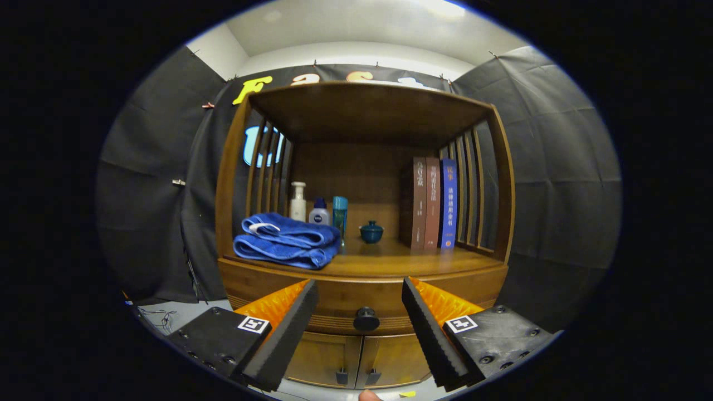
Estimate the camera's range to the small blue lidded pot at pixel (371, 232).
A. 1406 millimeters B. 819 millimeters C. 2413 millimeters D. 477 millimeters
D
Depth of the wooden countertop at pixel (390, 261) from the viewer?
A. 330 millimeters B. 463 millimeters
A
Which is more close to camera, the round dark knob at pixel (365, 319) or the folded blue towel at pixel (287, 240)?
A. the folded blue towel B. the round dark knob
B
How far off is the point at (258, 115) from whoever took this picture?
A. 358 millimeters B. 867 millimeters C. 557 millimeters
B
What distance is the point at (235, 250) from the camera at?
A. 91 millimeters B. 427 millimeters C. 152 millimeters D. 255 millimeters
D
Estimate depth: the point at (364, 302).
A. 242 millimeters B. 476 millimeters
A
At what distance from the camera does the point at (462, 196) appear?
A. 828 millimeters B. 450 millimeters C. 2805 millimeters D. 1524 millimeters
B
